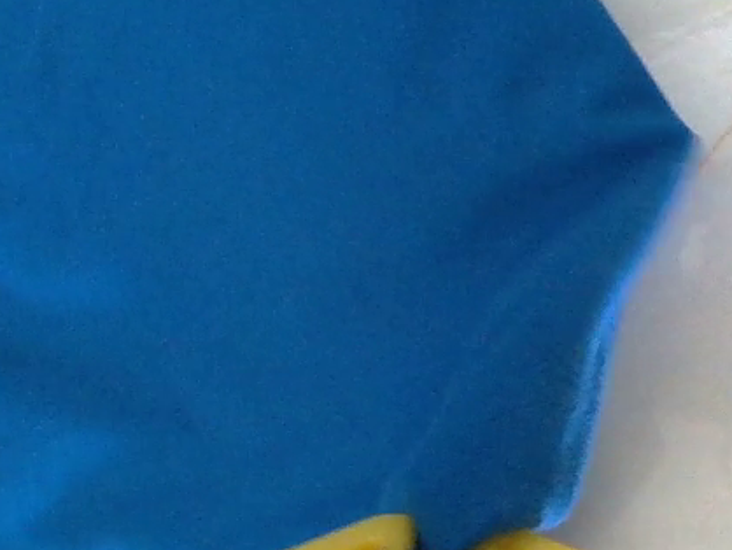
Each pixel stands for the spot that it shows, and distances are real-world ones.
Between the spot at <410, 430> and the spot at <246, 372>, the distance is 5.1 centimetres.
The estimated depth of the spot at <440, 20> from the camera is 16.7 centimetres.
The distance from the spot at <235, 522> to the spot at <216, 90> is 12.1 centimetres.
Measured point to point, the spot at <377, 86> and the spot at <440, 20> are 2.2 centimetres apart.
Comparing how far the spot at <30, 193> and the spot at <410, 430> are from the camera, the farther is the spot at <30, 193>.
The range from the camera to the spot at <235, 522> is 19.7 centimetres.
